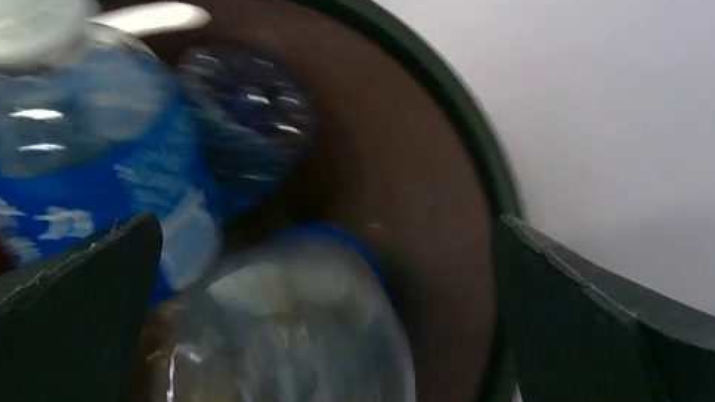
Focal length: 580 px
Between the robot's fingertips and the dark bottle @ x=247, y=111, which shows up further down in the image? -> The robot's fingertips.
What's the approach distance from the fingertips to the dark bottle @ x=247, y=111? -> Approx. 0.07 m.
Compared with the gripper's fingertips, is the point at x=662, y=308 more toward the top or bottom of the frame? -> Bottom.
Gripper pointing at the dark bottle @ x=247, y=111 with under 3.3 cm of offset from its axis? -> no
